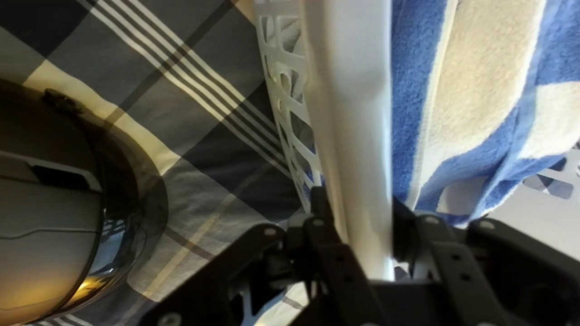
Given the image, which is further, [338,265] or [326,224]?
[326,224]

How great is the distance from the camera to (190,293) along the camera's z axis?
0.293ft

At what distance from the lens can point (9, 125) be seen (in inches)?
9.33

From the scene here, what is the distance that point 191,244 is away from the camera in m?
0.38

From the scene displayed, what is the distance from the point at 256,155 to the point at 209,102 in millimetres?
76

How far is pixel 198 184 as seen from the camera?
1.213 ft

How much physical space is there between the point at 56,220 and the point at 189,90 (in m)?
0.17

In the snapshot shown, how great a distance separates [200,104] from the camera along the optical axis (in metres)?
0.35

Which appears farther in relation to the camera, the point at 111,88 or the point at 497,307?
the point at 111,88

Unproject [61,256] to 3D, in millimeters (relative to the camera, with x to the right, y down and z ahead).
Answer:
(-177, 70, 255)

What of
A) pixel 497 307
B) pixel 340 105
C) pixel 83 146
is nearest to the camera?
pixel 497 307

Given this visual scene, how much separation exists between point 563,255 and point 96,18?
37.0 centimetres

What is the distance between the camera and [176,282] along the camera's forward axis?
15.25 inches

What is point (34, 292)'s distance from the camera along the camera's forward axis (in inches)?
9.95

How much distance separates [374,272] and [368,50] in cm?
9.5

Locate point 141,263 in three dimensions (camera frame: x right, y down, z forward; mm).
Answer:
(-157, 103, 348)

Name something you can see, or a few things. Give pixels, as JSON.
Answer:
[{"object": "towel", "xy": [485, 86]}]

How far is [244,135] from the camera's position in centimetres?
36.5
